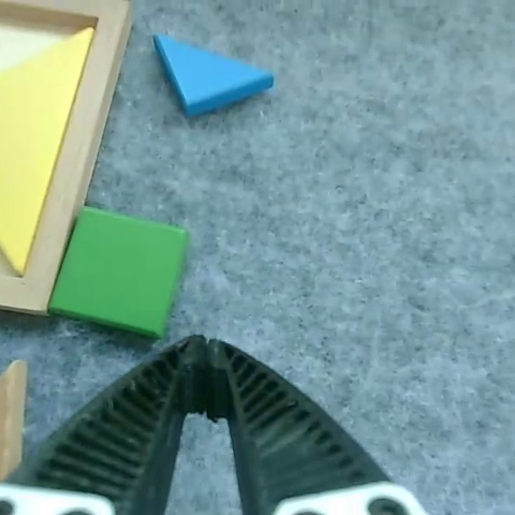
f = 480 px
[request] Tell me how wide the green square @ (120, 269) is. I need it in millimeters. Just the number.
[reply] 37
